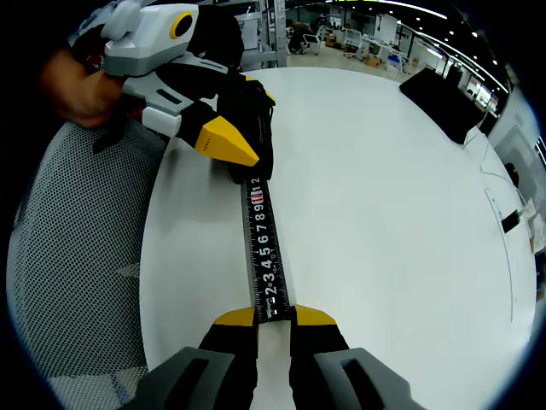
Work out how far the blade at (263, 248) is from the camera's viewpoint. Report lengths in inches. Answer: Approx. 4.9 inches.
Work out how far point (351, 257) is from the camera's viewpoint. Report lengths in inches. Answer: Approx. 5.6 inches.
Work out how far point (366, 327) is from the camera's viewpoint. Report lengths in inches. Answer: Approx. 4.5 inches.
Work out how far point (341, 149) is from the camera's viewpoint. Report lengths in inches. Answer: Approx. 7.8 inches.
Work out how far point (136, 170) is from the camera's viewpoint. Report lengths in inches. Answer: Approx. 7.8 inches.
